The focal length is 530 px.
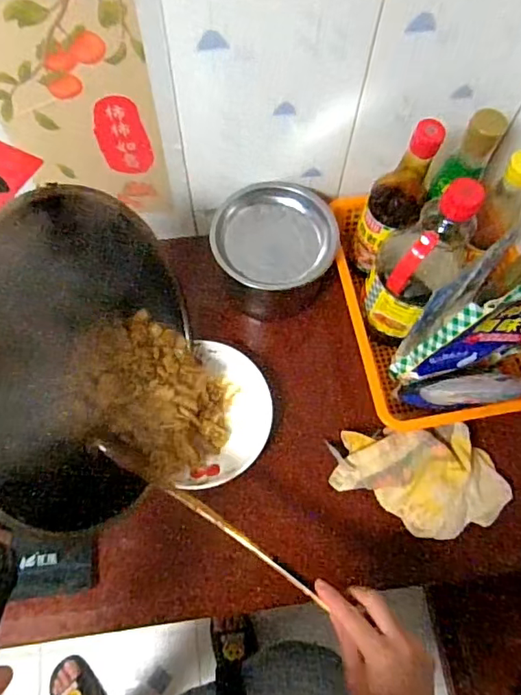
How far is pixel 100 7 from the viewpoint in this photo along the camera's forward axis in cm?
44.8

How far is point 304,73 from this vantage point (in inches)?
21.18

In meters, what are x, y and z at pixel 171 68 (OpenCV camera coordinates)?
(-0.085, -0.268, 0.506)

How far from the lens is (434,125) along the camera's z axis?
0.518 m

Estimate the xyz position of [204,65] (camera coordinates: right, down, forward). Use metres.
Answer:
(-0.054, -0.273, 0.510)

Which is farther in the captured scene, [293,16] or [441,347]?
[441,347]

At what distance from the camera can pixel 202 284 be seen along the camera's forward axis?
2.404 ft

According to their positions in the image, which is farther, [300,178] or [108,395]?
[300,178]

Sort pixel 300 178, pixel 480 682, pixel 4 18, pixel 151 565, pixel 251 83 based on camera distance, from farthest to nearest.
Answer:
pixel 480 682, pixel 300 178, pixel 151 565, pixel 251 83, pixel 4 18

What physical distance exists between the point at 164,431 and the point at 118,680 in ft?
3.186

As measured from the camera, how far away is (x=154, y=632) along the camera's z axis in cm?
128.1

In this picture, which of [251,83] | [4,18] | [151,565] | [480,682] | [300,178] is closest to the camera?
[4,18]

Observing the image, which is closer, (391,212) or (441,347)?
(441,347)

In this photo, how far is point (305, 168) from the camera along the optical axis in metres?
0.671

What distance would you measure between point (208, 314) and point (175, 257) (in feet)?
0.300

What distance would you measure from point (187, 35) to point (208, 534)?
0.515 meters

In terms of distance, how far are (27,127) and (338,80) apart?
330 mm

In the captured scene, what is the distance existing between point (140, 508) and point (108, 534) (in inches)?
1.73

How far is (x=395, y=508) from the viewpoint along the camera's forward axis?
593 millimetres

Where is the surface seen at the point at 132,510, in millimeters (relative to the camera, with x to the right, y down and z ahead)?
(-147, 188, 604)

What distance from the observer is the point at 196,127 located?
1.901 feet

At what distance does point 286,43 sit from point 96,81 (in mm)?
189

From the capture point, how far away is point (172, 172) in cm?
63.9
